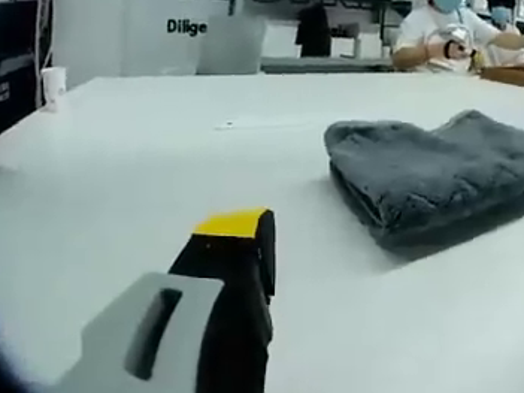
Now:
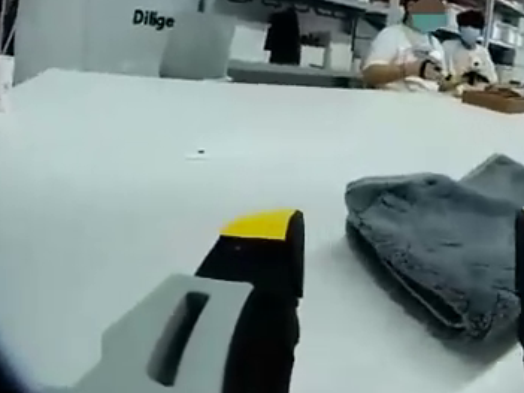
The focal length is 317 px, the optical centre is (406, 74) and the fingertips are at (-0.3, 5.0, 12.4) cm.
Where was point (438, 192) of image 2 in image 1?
[402, 135]
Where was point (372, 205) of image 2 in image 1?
[342, 141]
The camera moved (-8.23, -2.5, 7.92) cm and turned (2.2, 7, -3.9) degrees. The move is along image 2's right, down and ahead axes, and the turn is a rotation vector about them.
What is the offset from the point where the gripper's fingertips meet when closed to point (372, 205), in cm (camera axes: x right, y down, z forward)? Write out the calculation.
In image 1: (342, 141)
Lens distortion: small
Without the rotation = (342, 141) rotated by (-2.2, -7, 3.9) degrees = (295, 150)
Shift in x = 295 - 372 = -77 px
Pixels from centre = 295 - 406 = -111 px
Depth = (focal length · move right - pixels from centre · move ahead) / shift = (317 · (-8.23) - (-111) · 7.92) / (-77) = (-2608.91 - (-879.12)) / (-77) = -1729.79 / (-77) = 22.5 cm
Right of the camera ≈ -2.6 cm
Down from the camera ≈ 9.9 cm
From the fingertips = (right, down, depth) - fingertips = (-2.6, 9.9, 22.5) - (-0.3, 5.0, 12.4) = (-2.3, 4.9, 10.1) cm
Between the fingers? no
